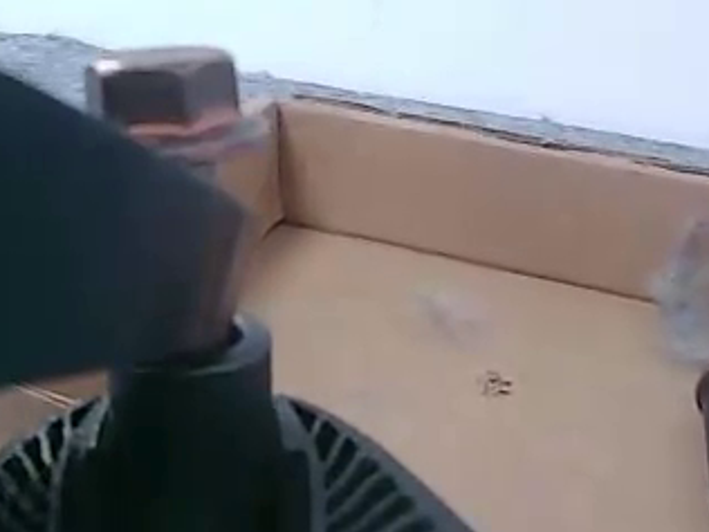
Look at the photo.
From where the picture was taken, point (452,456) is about 24.9 centimeters away.
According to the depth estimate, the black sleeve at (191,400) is 10.8 centimeters from the camera.
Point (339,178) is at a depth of 32.9 centimeters.
